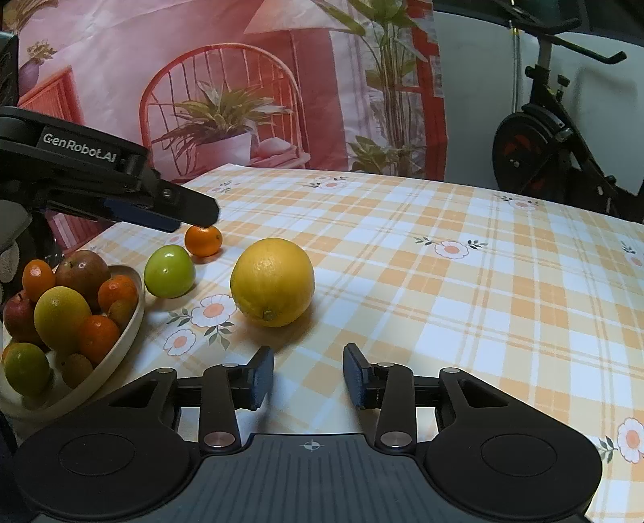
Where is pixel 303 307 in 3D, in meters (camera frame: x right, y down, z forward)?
(-0.003, 0.016, 0.188)

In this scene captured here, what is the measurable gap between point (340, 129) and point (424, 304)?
2.303ft

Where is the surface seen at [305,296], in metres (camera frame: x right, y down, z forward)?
(-0.002, 0.009, 0.185)

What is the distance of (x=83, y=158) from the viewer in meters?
0.084

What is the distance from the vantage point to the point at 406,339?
0.176 m

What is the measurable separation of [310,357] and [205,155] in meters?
0.651

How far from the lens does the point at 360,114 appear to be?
73.9 centimetres

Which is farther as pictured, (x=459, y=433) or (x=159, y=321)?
(x=159, y=321)

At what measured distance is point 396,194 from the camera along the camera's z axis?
35.9 cm

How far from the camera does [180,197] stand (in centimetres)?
14.6

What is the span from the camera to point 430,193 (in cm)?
34.9

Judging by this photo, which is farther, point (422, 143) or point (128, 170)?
point (422, 143)

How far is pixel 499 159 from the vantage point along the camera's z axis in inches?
42.78

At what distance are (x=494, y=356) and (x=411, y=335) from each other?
55 mm

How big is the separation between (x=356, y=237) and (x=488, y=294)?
5.40 inches

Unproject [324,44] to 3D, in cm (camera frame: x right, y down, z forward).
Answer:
(4.1, -61.0, 59.5)

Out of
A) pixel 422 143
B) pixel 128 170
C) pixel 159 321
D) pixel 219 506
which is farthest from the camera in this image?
pixel 422 143

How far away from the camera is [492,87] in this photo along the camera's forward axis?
1011mm

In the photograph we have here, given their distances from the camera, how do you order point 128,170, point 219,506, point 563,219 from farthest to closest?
1. point 563,219
2. point 128,170
3. point 219,506

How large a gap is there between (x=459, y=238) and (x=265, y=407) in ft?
0.729

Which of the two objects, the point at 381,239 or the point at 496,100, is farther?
the point at 496,100

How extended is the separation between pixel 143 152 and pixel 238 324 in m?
0.140

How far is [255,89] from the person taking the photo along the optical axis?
24.15 inches
